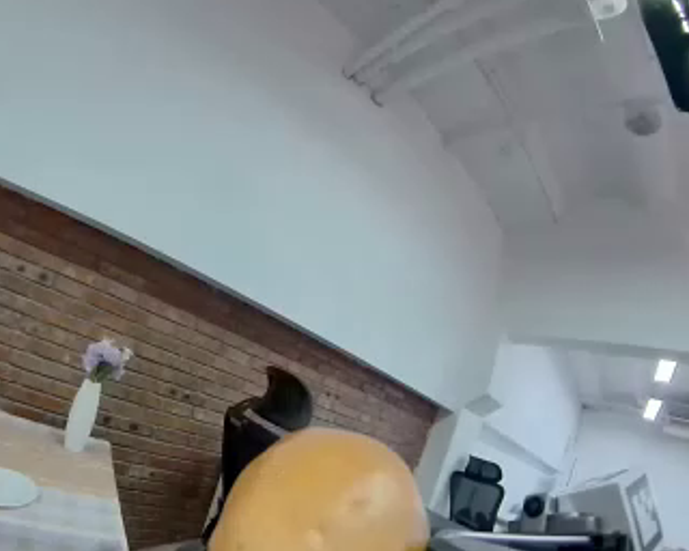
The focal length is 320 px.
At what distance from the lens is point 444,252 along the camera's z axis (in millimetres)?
2267

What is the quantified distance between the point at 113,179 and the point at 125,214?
0.129 meters

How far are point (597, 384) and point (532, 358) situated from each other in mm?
2590

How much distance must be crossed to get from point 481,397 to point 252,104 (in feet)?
7.529

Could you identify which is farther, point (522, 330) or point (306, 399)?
point (522, 330)

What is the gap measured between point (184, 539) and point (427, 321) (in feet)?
6.091

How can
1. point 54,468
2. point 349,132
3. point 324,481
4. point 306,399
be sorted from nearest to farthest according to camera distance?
point 324,481
point 54,468
point 306,399
point 349,132

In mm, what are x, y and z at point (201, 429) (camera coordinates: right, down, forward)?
(-613, 625, 1183)

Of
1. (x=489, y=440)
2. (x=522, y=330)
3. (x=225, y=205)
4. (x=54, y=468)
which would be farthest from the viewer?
(x=489, y=440)

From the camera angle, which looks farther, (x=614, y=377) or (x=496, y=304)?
(x=614, y=377)

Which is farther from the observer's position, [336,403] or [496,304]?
[496,304]

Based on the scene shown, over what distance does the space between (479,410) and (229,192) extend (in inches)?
91.11

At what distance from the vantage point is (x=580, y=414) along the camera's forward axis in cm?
514.2

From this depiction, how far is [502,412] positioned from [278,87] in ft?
10.684

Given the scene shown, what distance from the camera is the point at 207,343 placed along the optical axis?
1.271m

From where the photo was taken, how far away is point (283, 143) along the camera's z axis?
1.479 meters

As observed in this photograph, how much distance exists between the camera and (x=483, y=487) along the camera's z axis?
2087 mm

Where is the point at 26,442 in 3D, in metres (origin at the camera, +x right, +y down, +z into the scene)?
(-0.837, 0.367, 0.547)

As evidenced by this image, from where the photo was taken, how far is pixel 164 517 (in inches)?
39.12

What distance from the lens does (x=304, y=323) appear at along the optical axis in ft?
4.748

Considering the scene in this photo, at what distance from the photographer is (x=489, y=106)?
2.044 meters

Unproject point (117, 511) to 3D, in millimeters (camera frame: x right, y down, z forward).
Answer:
(-483, 460, 460)

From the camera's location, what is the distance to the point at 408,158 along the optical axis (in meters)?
2.081
